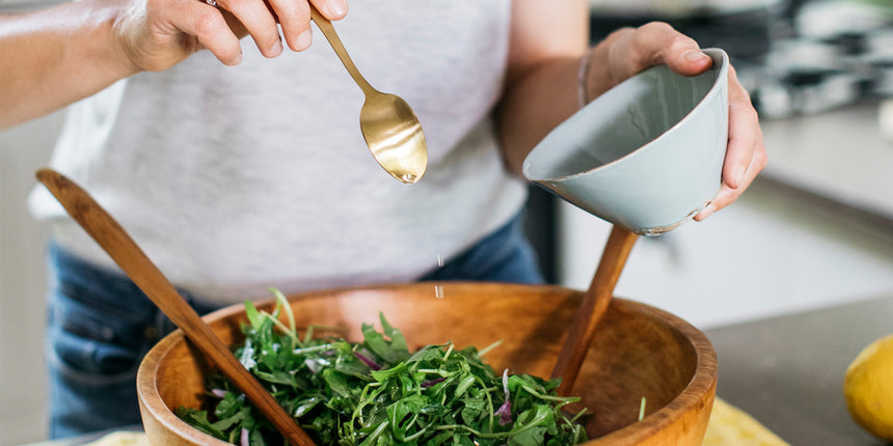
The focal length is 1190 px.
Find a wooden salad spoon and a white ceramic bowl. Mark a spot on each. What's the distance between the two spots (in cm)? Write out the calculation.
Wooden salad spoon: at (592, 306), depth: about 72.3 cm
White ceramic bowl: at (642, 148), depth: about 59.3 cm
Gap across the image: about 8.8 cm
Depth gap = 72.3 - 59.3 = 13.0 cm
Straight-line distance = sqrt(gap across the image^2 + depth gap^2) = sqrt(8.8^2 + 13.0^2) = 15.7 cm
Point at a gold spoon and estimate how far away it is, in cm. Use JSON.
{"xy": [383, 119], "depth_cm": 70.1}
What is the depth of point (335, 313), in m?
0.778
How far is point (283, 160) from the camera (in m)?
0.905
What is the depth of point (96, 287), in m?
0.947
